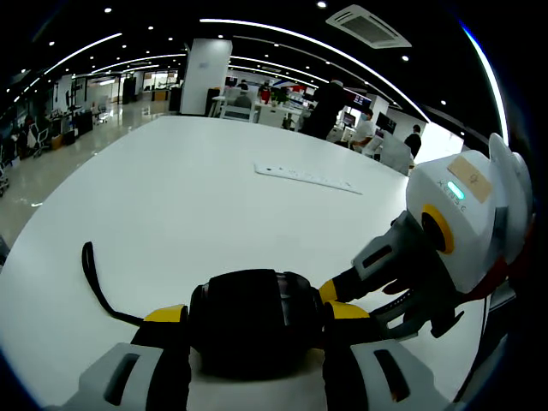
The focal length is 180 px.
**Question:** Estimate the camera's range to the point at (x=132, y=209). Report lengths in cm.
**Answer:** Its depth is about 20 cm.

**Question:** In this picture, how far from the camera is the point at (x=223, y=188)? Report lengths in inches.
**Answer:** It's about 11 in away.

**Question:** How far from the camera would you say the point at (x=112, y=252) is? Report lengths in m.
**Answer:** Roughly 0.15 m from the viewpoint.

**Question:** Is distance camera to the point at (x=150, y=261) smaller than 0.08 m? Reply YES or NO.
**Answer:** NO

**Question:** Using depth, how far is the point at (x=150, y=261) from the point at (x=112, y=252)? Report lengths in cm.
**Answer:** Close to 5 cm.

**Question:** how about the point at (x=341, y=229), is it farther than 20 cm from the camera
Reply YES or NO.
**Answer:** YES

